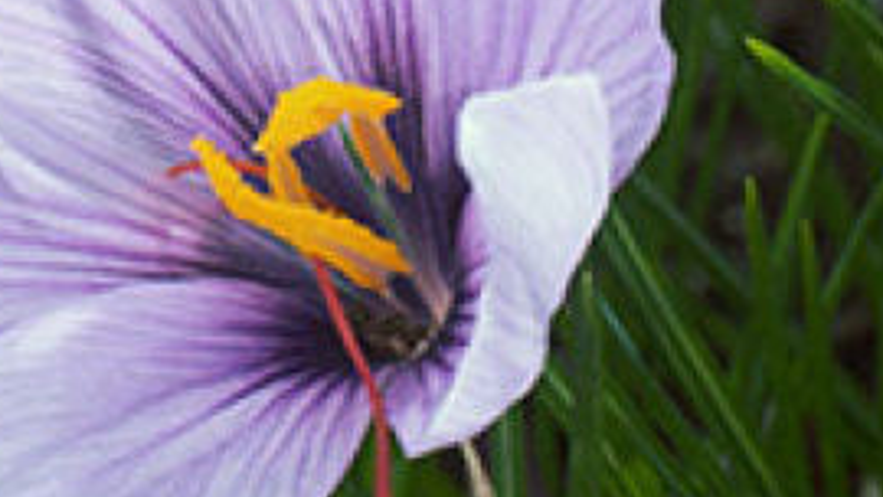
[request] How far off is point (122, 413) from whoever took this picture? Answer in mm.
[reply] 206 millimeters
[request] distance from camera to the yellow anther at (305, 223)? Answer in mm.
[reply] 212 millimeters
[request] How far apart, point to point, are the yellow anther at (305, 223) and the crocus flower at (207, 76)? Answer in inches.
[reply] 0.5 inches
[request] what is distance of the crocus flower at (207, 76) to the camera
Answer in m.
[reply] 0.221 meters
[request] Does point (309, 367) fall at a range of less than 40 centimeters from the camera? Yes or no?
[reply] yes
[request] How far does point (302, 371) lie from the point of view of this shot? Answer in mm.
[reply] 216 millimeters
